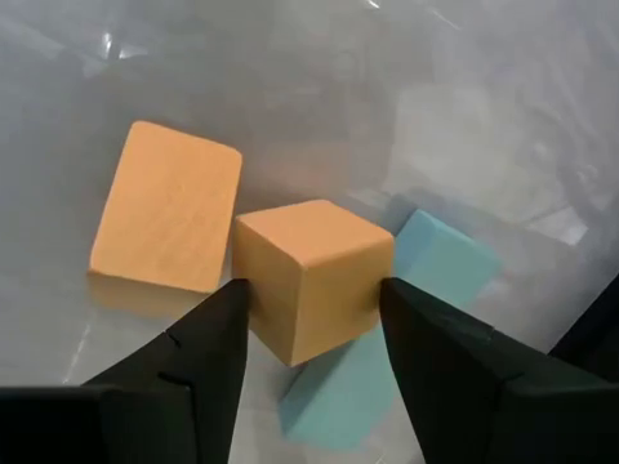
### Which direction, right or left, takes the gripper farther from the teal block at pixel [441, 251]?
left

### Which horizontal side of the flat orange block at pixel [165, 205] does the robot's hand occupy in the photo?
right

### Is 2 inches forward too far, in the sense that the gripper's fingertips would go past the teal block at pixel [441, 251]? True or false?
true

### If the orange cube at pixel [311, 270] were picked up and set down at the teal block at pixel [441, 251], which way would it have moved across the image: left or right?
right

